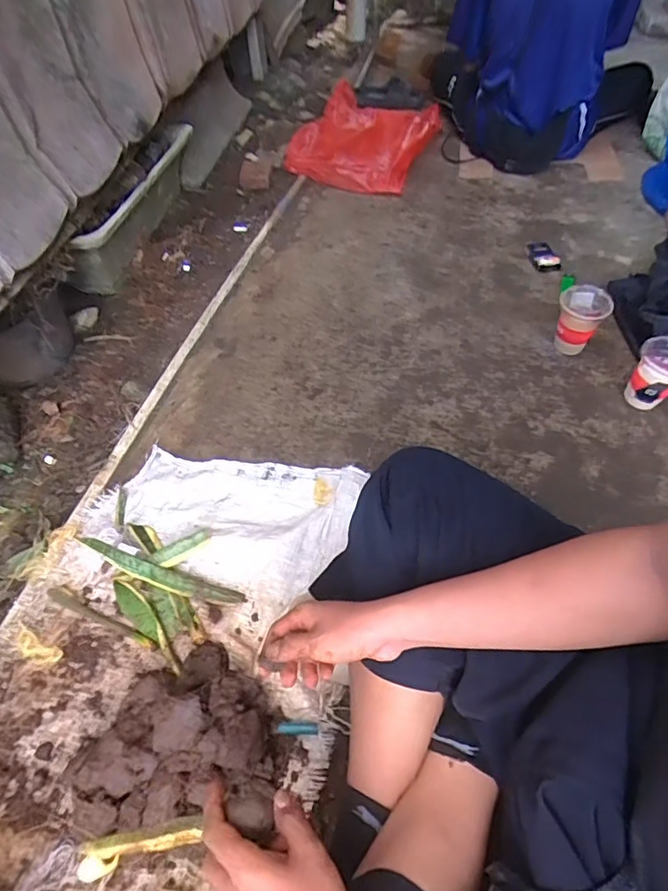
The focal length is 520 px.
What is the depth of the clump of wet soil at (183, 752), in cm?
60.5
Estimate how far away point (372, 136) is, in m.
1.42
